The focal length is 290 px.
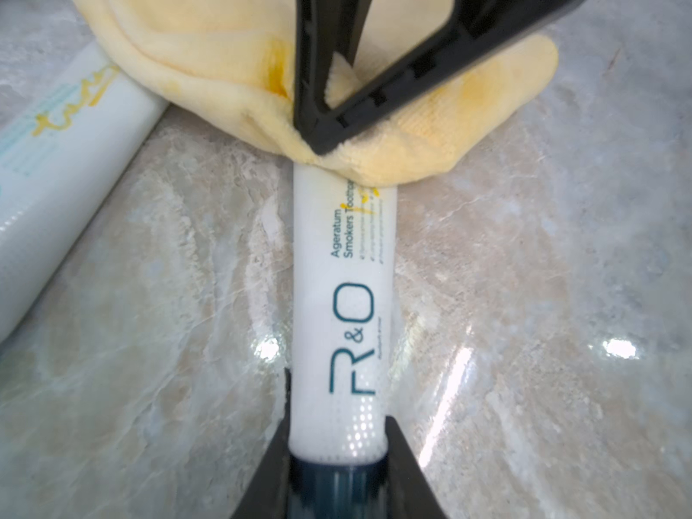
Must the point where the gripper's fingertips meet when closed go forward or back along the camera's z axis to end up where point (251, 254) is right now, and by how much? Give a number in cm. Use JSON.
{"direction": "forward", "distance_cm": 1.8}

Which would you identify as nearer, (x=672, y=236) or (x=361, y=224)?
(x=361, y=224)

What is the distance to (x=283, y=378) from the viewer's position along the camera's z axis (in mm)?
103

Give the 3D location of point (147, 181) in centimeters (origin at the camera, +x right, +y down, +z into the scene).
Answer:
(-8.1, -3.0, 11.7)

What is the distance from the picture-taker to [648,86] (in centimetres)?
16.1

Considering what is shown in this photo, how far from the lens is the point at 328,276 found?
0.290ft

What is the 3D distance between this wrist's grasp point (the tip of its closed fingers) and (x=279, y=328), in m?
0.04

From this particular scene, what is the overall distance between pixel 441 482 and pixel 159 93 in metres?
0.17

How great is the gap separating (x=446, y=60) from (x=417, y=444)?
0.357 ft

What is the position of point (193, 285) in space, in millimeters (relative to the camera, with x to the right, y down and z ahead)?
(-57, 9, 108)

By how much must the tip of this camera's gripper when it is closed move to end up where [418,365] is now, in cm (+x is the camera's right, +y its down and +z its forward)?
(2.9, -1.4, 1.4)

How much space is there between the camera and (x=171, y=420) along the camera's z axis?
0.314 ft

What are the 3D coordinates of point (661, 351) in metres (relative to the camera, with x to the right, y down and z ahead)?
(0.129, 0.035, 0.121)

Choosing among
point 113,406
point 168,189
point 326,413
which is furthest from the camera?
point 168,189

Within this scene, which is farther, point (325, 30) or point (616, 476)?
point (616, 476)

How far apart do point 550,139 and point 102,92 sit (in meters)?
0.19

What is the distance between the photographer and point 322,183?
0.327ft

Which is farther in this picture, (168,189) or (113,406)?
(168,189)

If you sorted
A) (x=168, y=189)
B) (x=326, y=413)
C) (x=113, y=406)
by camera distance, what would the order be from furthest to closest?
(x=168, y=189) > (x=113, y=406) > (x=326, y=413)

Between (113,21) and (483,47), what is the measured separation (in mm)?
130

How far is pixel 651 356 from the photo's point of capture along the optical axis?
0.12 meters

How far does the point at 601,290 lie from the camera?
0.13 meters

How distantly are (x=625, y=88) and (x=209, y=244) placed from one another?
0.22m

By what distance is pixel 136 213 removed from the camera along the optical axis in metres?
0.11

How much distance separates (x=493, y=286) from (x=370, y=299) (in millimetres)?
63

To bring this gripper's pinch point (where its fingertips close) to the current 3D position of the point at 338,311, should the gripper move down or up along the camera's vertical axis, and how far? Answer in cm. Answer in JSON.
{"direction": "up", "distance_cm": 3.6}

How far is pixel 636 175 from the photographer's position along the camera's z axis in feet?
0.47
